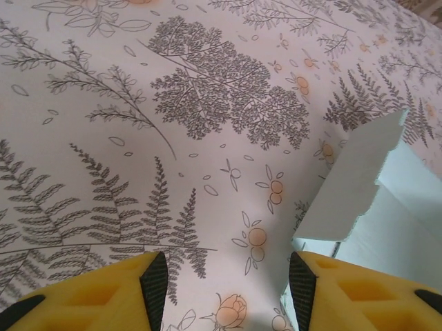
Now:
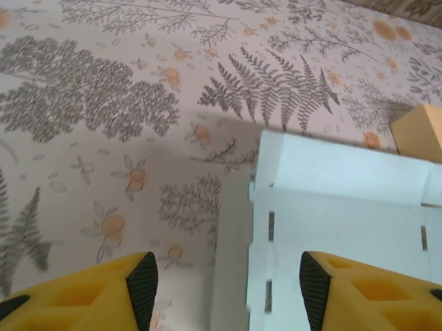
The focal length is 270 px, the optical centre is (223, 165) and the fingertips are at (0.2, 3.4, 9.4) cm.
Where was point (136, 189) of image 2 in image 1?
[276, 202]
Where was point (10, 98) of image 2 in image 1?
[166, 84]
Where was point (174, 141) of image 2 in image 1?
[306, 156]
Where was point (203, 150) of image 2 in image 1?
[328, 170]
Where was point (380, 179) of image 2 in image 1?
out of view
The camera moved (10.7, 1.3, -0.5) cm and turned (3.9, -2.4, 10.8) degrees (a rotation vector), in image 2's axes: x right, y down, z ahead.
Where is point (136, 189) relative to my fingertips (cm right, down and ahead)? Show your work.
Match in image 1: (276, 202)
Lens distortion: small
With the camera's turn undone = (276, 202) rotated by (-3.9, 2.4, -10.8) degrees = (296, 209)
Disparity in x = 296 − 136 = 160 px
Pixels from centre = 296 − 223 = 73 px
Depth = (focal length × move right − pixels from centre × move ahead) ÷ disparity = (270 × 10.7 − 73 × (-0.5)) ÷ 160 = (2889 − (-36.5)) ÷ 160 = 2925.5 ÷ 160 = 18.3 cm
Right of the camera = (x − centre x) × depth ÷ focal length = (136 − 223) × 18.3 ÷ 270 = -5.9 cm
Down from the camera = (y − centre y) × depth ÷ focal length = (189 − 165) × 18.3 ÷ 270 = 1.6 cm
From the fingertips = (right, down, depth) − fingertips = (-5.9, 1.6, 18.3) − (0.2, 3.4, 9.4) = (-6.1, -1.8, 8.9) cm
Between the fingers? no
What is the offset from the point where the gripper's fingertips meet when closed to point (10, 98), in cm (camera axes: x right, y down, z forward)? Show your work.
Match in image 1: (166, 84)
Lens distortion: small
With the camera's turn undone = (166, 84) rotated by (-3.9, 2.4, -10.8) degrees = (166, 115)
Disparity in x = 166 − 10 = 156 px
Pixels from centre = 166 − 223 = -57 px
Depth = (focal length × move right − pixels from centre × move ahead) ÷ disparity = (270 × 10.7 − (-57) × (-0.5)) ÷ 156 = (2889 − 28.5) ÷ 156 = 2860.5 ÷ 156 = 18.3 cm
Right of the camera ≈ -14.6 cm
Down from the camera ≈ -4.7 cm
From the fingertips = (right, down, depth) − fingertips = (-14.6, -4.7, 18.3) − (0.2, 3.4, 9.4) = (-14.8, -8.1, 8.9) cm
Between the fingers? no
